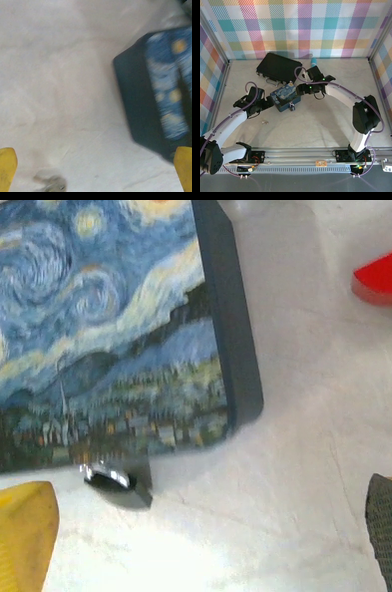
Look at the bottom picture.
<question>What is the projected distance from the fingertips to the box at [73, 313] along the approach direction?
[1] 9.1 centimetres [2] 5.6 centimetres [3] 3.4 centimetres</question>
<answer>1</answer>
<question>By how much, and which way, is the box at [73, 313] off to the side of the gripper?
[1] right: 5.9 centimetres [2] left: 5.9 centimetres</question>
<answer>2</answer>
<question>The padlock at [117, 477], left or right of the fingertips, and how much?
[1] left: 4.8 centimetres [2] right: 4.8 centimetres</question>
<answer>1</answer>
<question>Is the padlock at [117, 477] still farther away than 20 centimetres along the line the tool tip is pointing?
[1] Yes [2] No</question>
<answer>2</answer>
